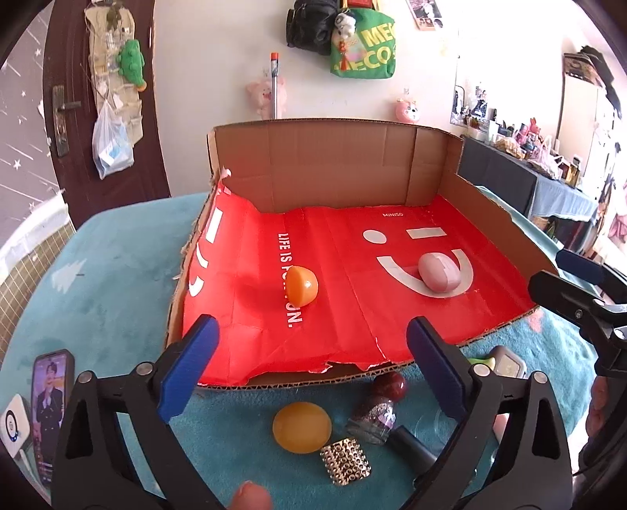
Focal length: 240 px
> The orange half-sphere at (301, 282) — how wide is it in reality? I need it in centimetres.
About 2.9 cm
> Of the cardboard box at (284, 165) and the orange half-sphere at (301, 282), which is a longer way from the camera?
The cardboard box
